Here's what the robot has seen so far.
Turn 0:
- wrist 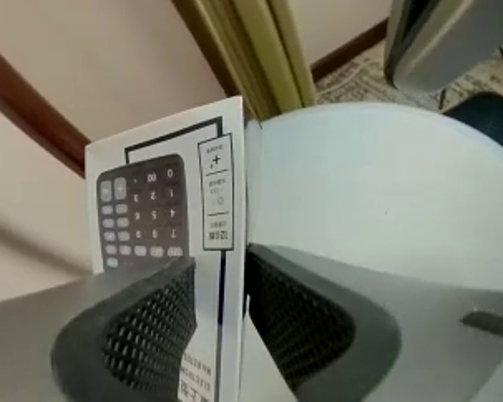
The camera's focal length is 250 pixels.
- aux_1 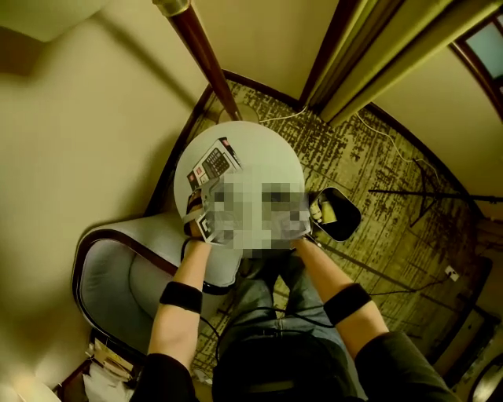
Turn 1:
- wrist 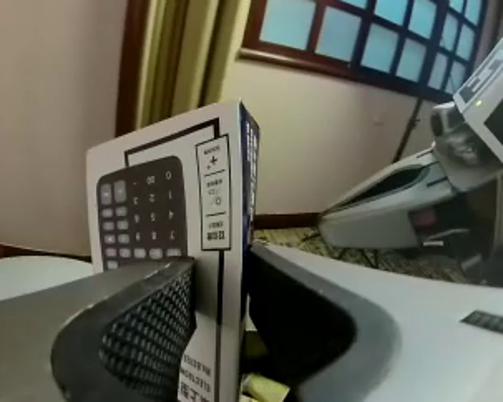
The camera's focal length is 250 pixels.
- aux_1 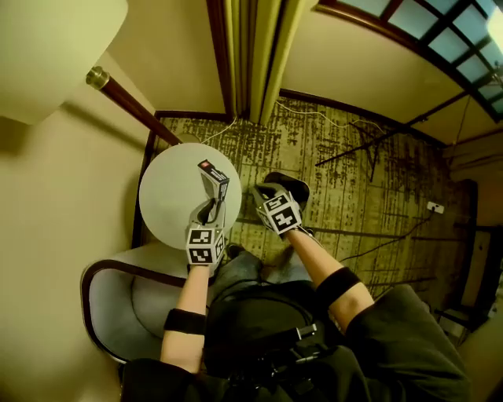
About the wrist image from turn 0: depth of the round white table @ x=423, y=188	246 mm
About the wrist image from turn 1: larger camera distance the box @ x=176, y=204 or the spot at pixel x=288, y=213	the spot at pixel x=288, y=213
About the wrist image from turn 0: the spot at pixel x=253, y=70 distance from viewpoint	755 mm
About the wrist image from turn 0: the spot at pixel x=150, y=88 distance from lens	610 mm
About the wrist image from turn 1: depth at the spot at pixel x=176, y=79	637 mm
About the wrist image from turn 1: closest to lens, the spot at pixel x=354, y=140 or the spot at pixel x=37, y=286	the spot at pixel x=37, y=286
